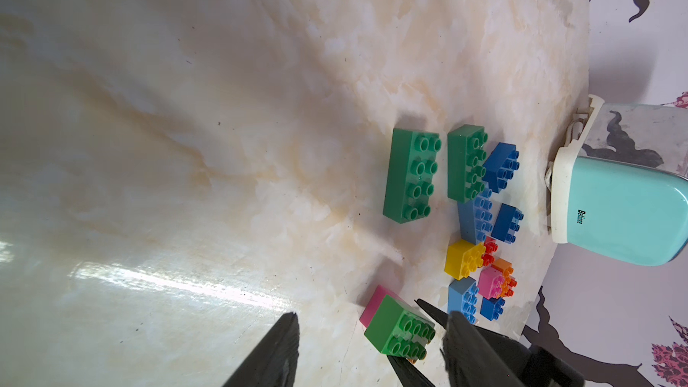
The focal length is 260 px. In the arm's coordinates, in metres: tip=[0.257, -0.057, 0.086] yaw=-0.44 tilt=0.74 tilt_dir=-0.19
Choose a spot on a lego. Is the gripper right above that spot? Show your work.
Lego: at (475, 217)
Going straight down, the gripper lands at: (284, 247)
Gap right in the image ≈ 0.199 m
Gap up in the image ≈ -0.036 m (as if seen from straight overhead; perspective puts the point's pixel above the landing spot)
Image right, in the arm's axes = (cos(yaw), sin(yaw)) = (cos(-0.44), sin(-0.44)) = (0.905, -0.426)
Image up, in the arm's axes = (-sin(yaw), cos(yaw)) = (0.426, 0.905)
Move = gap right × image right + gap up × image up = 0.199 × (0.905, -0.426) + (-0.036) × (0.426, 0.905) = (0.165, -0.117) m
New position = tip + move = (0.257, -0.057) + (0.165, -0.117) = (0.422, -0.174) m
Length of the move = √(0.165² + (-0.117)²) = 0.202 m
Lined up (within 0.02 m)? 0.202 ≥ 0.02, so no
